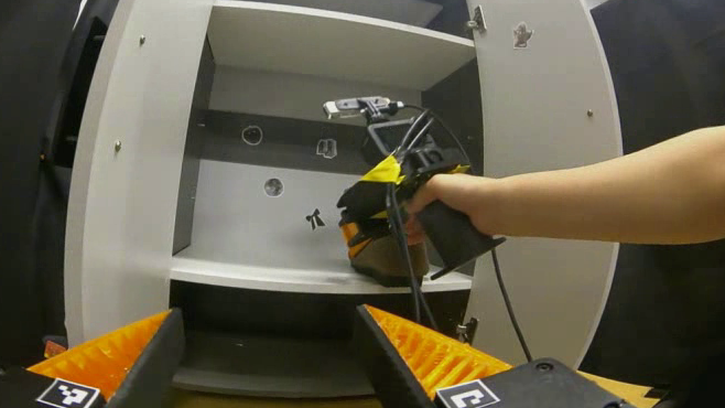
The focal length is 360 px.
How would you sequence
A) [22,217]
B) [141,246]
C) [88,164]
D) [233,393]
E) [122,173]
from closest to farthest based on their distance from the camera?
[88,164] → [122,173] → [141,246] → [233,393] → [22,217]

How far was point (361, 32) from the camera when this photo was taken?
0.51 meters

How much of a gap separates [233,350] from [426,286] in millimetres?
347

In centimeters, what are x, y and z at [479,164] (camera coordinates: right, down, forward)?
(19.6, -6.6, 55.7)

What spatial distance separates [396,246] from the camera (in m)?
0.46

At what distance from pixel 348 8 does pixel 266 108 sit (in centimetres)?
30.6

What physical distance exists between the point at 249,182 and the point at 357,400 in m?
0.55

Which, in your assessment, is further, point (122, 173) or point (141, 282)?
point (141, 282)

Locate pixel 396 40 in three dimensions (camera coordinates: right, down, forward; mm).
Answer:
(69, -306, 533)

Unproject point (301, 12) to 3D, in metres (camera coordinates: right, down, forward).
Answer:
(-0.080, -0.325, 0.451)

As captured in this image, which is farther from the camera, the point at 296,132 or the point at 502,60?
the point at 296,132

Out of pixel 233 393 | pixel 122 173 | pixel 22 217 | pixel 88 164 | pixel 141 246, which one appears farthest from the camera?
pixel 22 217

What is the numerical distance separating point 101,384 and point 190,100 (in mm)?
427

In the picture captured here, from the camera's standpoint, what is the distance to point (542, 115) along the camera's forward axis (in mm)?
409

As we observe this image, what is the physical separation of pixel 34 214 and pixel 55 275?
7.92 inches

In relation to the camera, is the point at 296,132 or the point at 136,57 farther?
the point at 296,132

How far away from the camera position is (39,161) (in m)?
0.60

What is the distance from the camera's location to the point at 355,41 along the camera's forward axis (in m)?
0.54

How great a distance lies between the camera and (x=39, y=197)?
1.993 feet

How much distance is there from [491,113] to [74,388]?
1.908ft

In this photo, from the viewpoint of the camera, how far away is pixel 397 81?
2.360 ft

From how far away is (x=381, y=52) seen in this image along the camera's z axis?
22.99 inches

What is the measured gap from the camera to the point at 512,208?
0.27 metres
